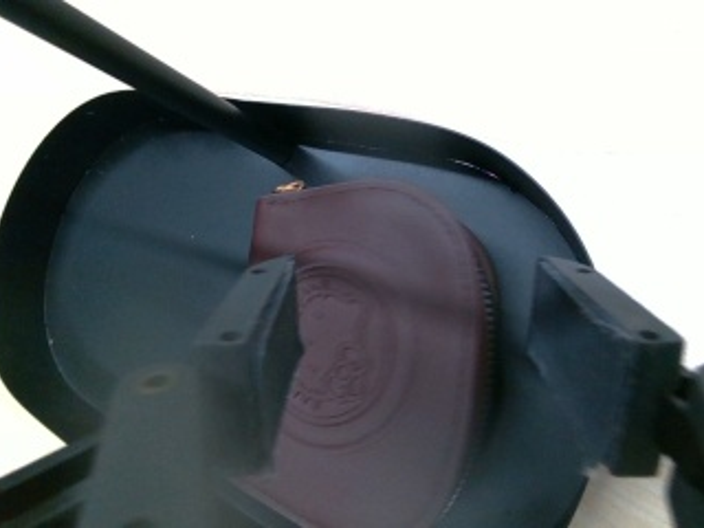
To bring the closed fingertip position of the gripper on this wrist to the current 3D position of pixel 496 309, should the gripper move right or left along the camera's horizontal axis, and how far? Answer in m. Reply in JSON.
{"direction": "right", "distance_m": 0.032}

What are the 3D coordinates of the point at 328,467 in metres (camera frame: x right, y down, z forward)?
(-0.007, 0.061, 0.144)

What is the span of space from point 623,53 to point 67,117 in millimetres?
251

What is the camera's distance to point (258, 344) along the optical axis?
7.4cm

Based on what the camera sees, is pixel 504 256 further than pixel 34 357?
No

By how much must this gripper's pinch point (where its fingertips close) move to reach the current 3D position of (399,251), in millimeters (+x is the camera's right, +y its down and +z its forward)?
(0, -10, 27)

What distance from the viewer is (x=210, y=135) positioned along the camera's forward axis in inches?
9.28

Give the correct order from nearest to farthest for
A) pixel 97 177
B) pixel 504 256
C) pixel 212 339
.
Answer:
pixel 212 339
pixel 504 256
pixel 97 177

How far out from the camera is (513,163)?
149 mm

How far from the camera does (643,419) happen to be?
0.232ft

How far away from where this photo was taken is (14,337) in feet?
0.826

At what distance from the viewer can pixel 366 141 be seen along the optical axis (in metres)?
0.183

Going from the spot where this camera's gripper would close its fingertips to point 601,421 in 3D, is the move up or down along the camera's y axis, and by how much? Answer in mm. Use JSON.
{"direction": "down", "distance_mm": 20}

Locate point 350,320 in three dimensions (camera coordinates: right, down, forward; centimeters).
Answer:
(0.0, 1.7, 14.5)

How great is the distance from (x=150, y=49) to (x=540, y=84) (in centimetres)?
22.4

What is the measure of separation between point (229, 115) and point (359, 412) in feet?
0.380

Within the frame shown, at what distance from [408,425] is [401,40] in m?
0.151

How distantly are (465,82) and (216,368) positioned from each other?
149mm

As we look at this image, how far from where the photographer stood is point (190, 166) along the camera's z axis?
23.8 centimetres

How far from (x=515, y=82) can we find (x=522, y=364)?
99 millimetres

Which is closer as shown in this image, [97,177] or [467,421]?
[467,421]

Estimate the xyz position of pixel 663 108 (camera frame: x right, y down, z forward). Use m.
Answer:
(0.096, -0.048, 0.143)

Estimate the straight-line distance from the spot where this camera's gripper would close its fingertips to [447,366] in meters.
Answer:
0.030

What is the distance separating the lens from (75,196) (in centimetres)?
28.1

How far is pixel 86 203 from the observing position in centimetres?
27.5

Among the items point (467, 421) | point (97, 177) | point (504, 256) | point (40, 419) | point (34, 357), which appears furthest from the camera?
point (97, 177)
